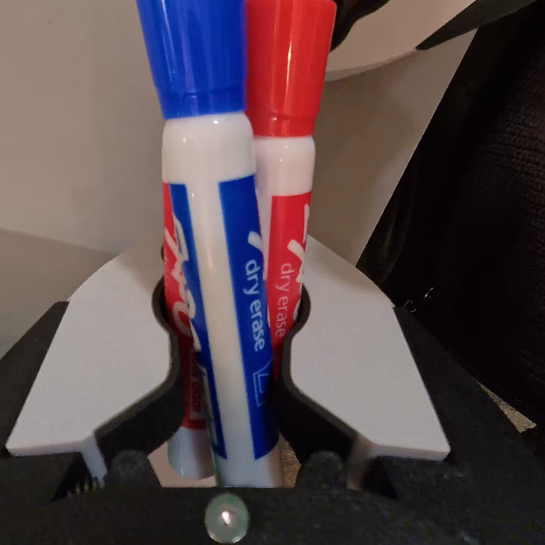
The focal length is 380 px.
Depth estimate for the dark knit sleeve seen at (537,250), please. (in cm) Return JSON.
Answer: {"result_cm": 24.6}
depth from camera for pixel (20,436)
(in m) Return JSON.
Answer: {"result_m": 0.060}
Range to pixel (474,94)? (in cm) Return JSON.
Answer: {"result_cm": 27.1}
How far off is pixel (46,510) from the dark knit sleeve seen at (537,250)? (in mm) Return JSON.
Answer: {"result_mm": 276}
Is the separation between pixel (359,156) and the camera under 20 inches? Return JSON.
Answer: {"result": true}
